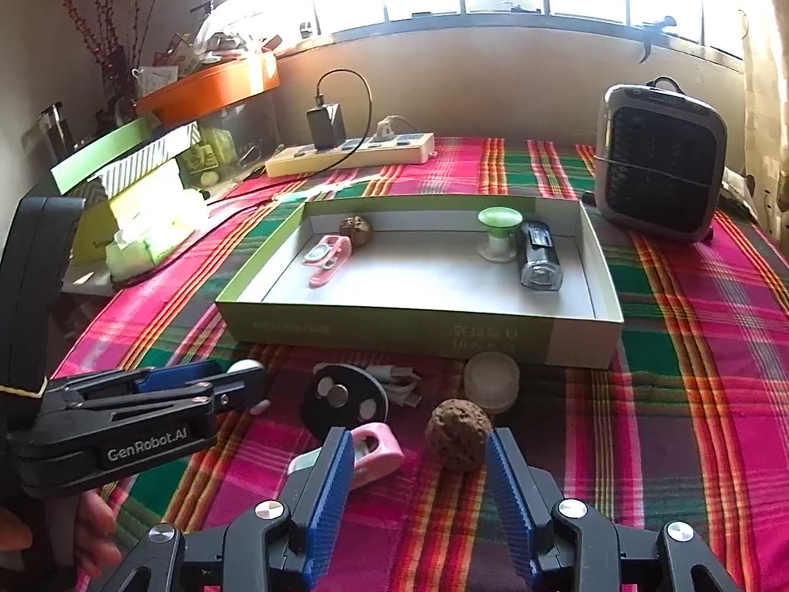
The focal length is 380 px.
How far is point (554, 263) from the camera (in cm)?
22.9
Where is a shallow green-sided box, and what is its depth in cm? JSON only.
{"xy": [420, 290], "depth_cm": 25.6}
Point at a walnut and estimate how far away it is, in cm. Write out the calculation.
Position in the image: (457, 428)
Edges: (449, 468), (465, 400)
Span in pixels = sqrt((465 - 449)^2 + (468 - 400)^2) = 70 px
Physical span ≈ 3.0 cm
Distance = focal length * physical span / span in pixels = 380 * 3.0 / 70 = 16.3 cm
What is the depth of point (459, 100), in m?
0.546
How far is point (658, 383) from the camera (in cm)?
17.9
